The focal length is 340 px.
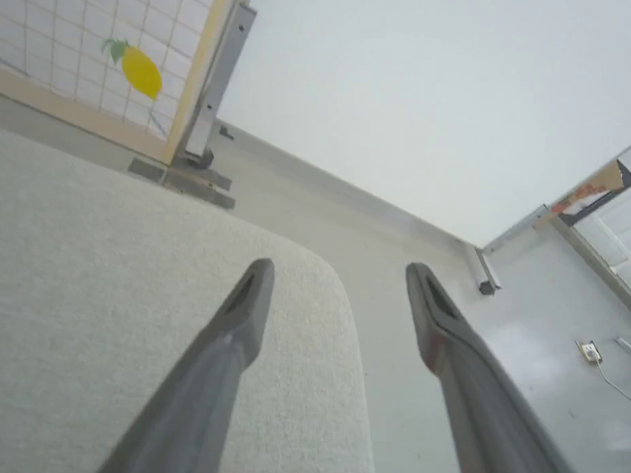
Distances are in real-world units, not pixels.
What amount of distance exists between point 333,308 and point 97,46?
0.685 m

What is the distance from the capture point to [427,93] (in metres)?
0.898

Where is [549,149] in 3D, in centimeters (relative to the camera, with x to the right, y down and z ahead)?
(74.5, -27.7, 103.4)

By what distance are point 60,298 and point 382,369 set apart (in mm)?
632

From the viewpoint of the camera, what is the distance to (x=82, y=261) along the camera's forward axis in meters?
0.244

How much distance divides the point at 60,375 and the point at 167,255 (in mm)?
113

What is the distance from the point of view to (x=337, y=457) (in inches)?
10.61

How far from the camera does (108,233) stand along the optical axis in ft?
0.881

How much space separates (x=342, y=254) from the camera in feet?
3.083

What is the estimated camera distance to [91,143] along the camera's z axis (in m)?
0.752

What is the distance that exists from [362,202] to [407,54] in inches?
18.26

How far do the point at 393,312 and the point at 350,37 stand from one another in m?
0.671

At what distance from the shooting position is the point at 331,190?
1.176 meters

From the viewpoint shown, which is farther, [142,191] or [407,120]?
[407,120]

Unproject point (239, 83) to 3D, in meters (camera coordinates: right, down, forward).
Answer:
(-0.193, -0.396, 0.878)

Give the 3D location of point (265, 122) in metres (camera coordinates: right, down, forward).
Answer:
(-0.141, -0.323, 0.965)

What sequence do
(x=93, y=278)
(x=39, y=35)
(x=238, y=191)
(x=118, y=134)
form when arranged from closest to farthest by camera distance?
(x=93, y=278) < (x=39, y=35) < (x=118, y=134) < (x=238, y=191)

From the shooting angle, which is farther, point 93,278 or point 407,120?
point 407,120

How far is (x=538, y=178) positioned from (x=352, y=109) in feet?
2.305

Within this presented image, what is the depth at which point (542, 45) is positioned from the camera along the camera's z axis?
805mm

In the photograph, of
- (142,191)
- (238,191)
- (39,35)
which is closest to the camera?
(142,191)

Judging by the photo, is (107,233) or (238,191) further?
(238,191)

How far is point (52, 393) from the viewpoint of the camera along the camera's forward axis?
19.1 cm
